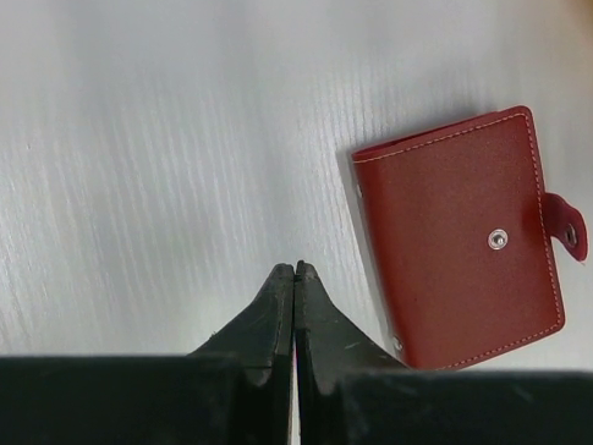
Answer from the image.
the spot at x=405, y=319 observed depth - 0.207 m
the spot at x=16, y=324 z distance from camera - 0.180 m
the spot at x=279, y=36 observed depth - 0.186 m
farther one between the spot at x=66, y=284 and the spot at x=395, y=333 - the spot at x=395, y=333
